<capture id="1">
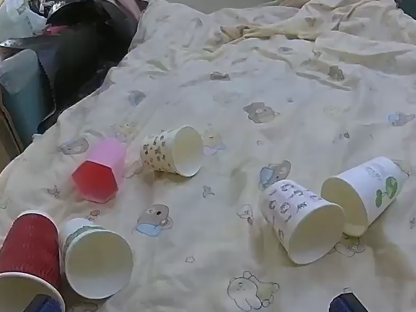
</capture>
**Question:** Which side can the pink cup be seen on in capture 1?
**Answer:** left

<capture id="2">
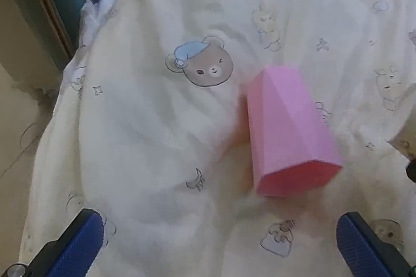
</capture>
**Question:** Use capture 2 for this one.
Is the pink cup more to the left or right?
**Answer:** right

